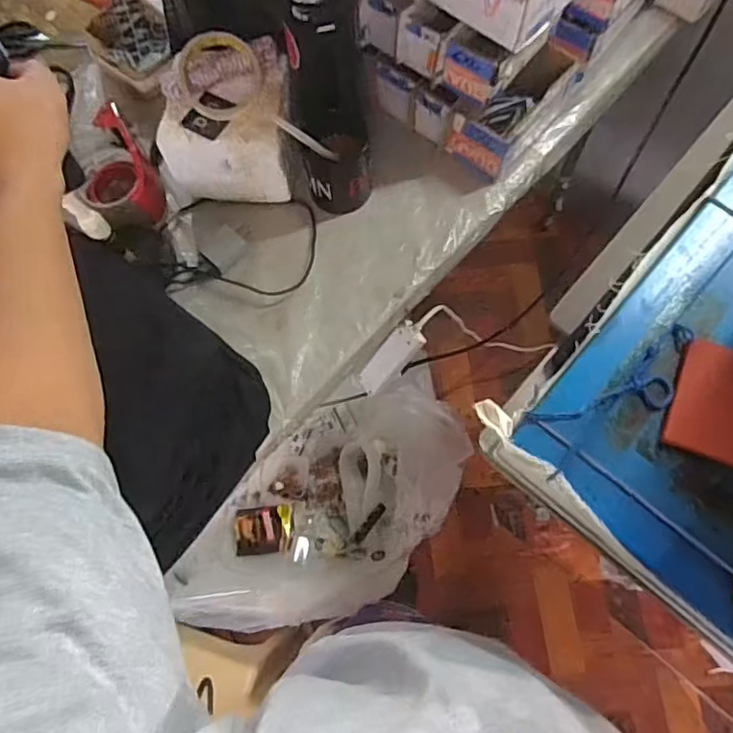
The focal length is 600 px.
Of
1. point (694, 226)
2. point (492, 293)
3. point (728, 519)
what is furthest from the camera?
point (492, 293)

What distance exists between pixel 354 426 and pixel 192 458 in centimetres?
53.5

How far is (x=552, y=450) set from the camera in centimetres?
47.1

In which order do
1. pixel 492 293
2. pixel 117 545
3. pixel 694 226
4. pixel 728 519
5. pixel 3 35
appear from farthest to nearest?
1. pixel 492 293
2. pixel 3 35
3. pixel 694 226
4. pixel 728 519
5. pixel 117 545

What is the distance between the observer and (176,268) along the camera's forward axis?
760mm

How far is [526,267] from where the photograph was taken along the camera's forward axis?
1557mm

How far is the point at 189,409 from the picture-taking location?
0.595 metres

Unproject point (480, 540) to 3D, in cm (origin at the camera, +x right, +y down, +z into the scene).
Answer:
(26.0, 39.6, 136.8)

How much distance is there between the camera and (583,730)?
37.3cm

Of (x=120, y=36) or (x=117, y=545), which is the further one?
(x=120, y=36)

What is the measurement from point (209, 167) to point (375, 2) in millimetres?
270

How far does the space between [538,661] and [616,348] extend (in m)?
1.050

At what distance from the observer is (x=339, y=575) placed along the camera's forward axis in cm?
93.9

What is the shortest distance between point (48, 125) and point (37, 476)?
0.271 metres

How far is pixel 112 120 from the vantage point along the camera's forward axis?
2.609 ft

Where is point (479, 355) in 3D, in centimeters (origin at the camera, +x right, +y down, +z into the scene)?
(28.0, -2.7, 148.5)

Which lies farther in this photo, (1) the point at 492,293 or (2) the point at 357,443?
(1) the point at 492,293

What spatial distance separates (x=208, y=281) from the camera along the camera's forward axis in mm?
747

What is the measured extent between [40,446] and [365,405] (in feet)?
2.684

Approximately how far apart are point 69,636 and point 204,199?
2.212ft

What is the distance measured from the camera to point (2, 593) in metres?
0.223

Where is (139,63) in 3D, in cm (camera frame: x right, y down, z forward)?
(-31.6, -42.2, 83.5)

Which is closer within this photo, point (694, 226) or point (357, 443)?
point (694, 226)
